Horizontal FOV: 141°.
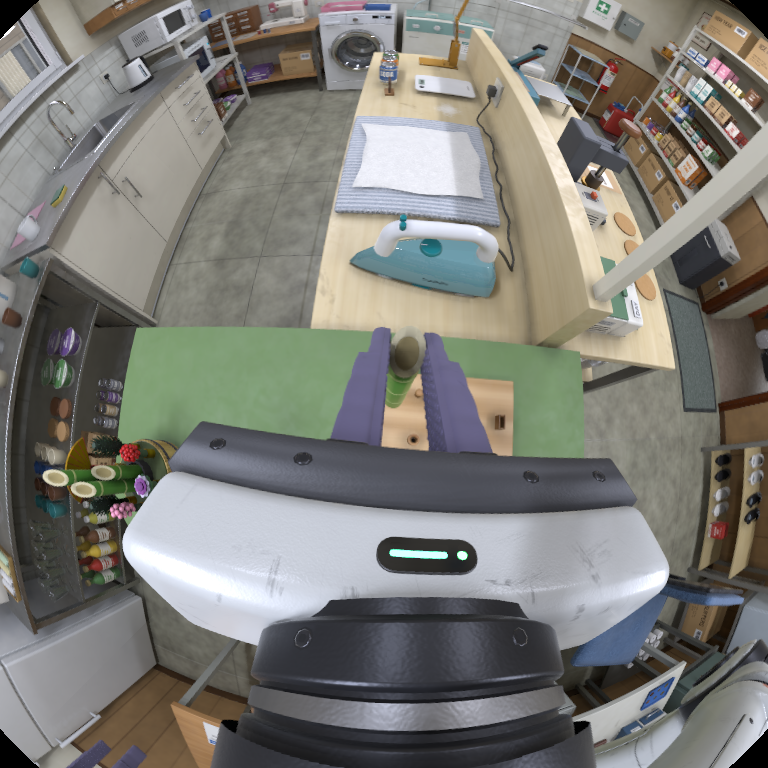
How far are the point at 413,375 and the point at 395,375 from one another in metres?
0.012

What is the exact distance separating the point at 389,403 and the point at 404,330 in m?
0.167

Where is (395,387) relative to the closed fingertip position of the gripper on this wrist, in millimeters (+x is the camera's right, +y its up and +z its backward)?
(-6, -28, -30)

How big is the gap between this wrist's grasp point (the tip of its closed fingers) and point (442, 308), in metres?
0.405

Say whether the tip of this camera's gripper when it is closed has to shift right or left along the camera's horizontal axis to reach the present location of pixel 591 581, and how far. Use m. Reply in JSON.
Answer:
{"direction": "right", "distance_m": 0.027}

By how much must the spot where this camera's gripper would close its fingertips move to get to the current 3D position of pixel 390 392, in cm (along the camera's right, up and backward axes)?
(-0.9, -3.2, -6.0)

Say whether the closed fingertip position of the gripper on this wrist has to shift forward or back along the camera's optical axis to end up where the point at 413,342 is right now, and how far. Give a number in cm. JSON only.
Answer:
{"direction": "back", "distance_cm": 2.7}

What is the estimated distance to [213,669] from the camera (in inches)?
29.30

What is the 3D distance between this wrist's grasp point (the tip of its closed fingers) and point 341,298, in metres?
0.411

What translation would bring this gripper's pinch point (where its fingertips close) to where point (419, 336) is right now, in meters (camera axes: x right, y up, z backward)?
(0.006, 0.002, 0.032)

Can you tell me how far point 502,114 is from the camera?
60.7 centimetres

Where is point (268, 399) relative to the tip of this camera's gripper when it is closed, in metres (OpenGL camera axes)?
(-0.213, -0.052, -0.304)

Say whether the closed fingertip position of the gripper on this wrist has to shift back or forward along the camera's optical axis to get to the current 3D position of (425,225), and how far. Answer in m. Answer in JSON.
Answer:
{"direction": "forward", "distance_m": 0.251}

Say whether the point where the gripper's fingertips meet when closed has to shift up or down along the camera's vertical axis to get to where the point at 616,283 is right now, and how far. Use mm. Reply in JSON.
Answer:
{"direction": "up", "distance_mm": 110}

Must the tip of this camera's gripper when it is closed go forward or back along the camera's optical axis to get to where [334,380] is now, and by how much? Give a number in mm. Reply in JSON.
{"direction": "forward", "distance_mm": 312}

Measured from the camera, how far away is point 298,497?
0.065 meters

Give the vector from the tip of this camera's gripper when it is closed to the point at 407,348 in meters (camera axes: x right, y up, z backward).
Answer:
(-0.001, -0.004, 0.023)

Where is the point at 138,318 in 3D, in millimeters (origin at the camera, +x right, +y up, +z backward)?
(-1406, 375, -1367)

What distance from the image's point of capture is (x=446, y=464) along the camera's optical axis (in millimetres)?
76
